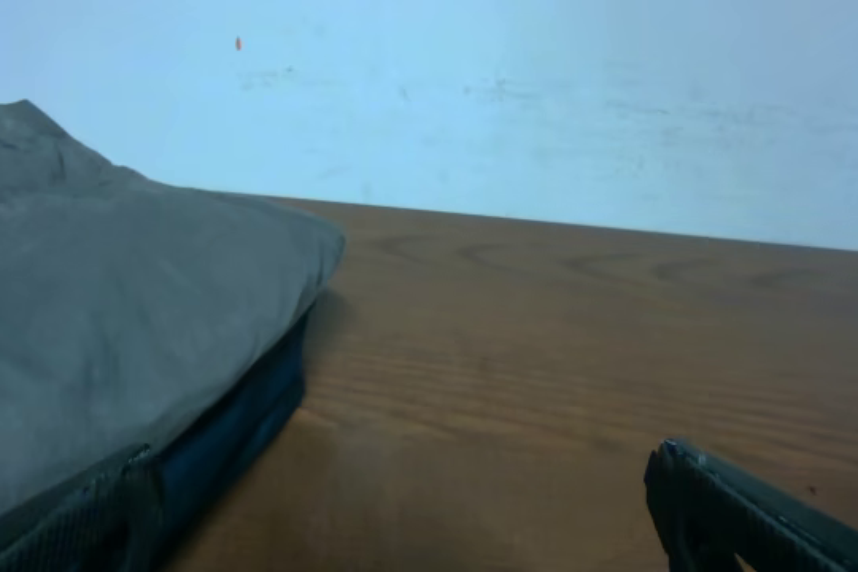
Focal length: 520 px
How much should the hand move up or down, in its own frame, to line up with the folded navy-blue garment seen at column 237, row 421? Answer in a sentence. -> The gripper's vertical error to the folded navy-blue garment seen at column 237, row 421, expressed in its own frame, is 0.09 m down.
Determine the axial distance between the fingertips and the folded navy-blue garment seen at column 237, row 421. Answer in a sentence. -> Counting only the direction the gripper points, the folded navy-blue garment seen at column 237, row 421 is ahead of the jaw tips by 0.12 m.
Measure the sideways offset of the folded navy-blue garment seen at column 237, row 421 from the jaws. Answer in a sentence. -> The left-right offset of the folded navy-blue garment seen at column 237, row 421 with respect to the end effector is 0.08 m to the left.
